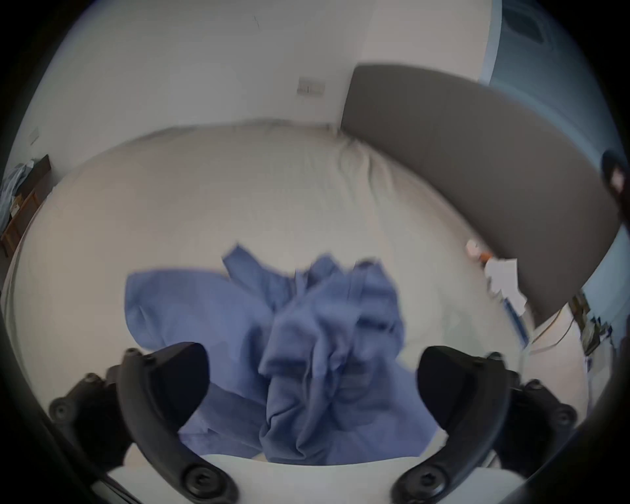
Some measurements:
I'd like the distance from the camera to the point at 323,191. 42.5 cm.
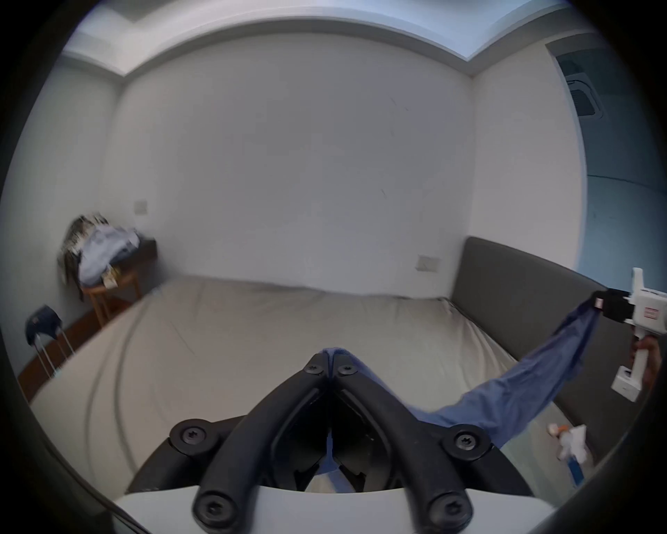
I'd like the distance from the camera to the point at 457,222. 117.6 cm.
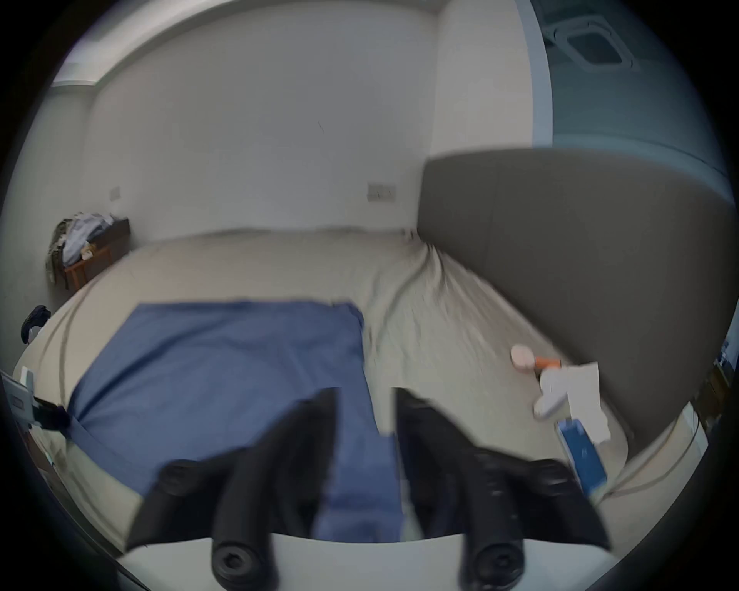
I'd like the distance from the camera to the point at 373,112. 99.4 cm.
